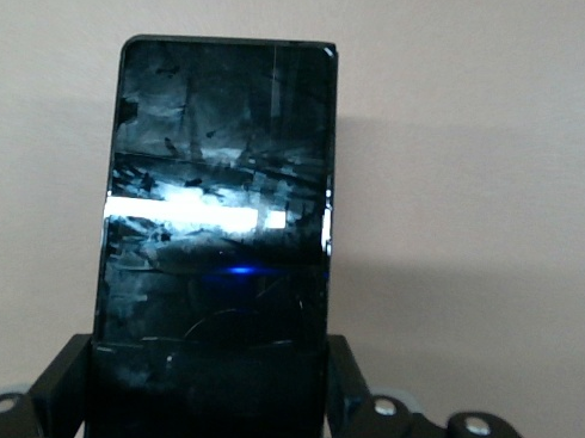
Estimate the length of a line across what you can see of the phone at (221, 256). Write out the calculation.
Physical span ~ 6.7 cm
Edge pixels: (102, 251), (329, 261)
Span in pixels = sqrt((329 - 102)**2 + (261 - 251)**2) = 227 px
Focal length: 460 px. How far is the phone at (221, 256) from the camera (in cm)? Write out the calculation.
Depth = focal length * physical span / span in pixels = 460 * 6.7 / 227 = 13.6 cm
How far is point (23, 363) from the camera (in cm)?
22.3
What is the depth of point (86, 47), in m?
0.222
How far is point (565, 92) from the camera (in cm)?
21.4
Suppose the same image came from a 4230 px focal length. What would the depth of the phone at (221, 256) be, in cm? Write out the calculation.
Depth = focal length * physical span / span in pixels = 4230 * 6.7 / 227 = 124.9 cm
